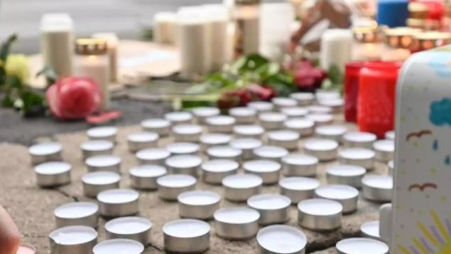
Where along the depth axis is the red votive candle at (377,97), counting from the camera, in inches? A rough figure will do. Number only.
54
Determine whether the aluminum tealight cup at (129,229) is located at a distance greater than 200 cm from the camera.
No.
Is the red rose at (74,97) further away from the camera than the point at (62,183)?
Yes.
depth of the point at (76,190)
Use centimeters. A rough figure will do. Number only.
124
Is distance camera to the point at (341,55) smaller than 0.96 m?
No.
